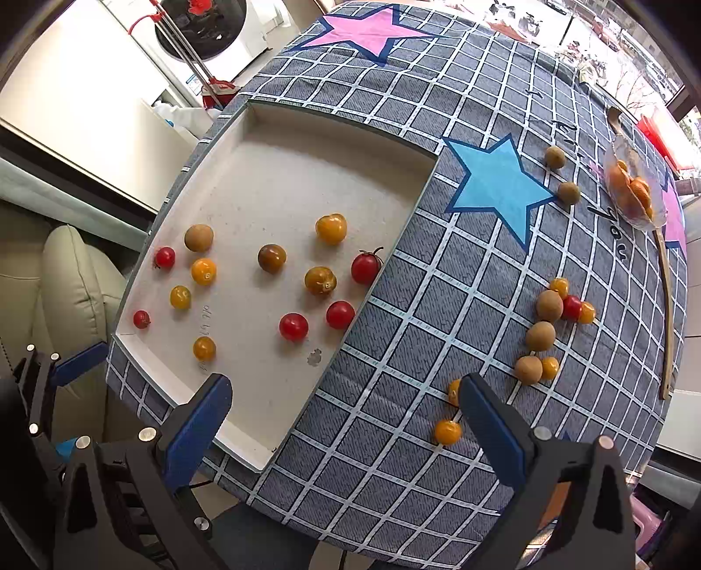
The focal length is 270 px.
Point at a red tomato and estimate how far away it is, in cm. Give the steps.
Pixel: (339, 313)
Opposite edges: (332, 327), (346, 302)
Size in pixels = √((346 − 332)² + (327 − 302)²) = 29 px
True size ≈ 2.1 cm
Depth = focal length × true size / size in pixels = 270 × 2.1 / 29 = 19.6 cm
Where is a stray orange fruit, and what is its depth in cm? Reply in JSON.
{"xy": [446, 432], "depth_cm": 18.0}
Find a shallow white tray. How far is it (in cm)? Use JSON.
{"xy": [283, 167], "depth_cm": 23.7}
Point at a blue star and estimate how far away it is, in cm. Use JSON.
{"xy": [497, 185], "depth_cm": 21.2}
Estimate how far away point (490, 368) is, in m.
0.196
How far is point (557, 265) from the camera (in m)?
0.196
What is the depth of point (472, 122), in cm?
22.3
